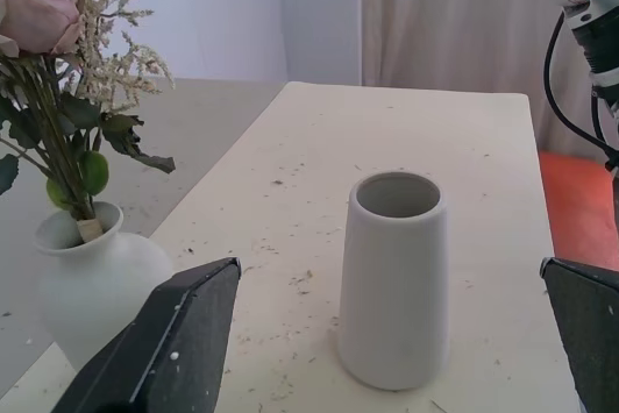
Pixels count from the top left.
Operator: What's the end-to-end length of the cone vase at <393, 279> (meters)? Use a full sentence.
Robot: Taking its longest dimension, the cone vase at <393, 279> measures about 0.144 m.
Operator: Let's figure out how wide the cone vase at <393, 279> is. Use meters. Use a full sentence.
Robot: To grasp the cone vase at <393, 279>, the gripper must open about 0.063 m.
Operator: Estimate depth: the cone vase at <393, 279>. Use meters. Use a full sentence.
Robot: The depth of the cone vase at <393, 279> is 0.261 m.
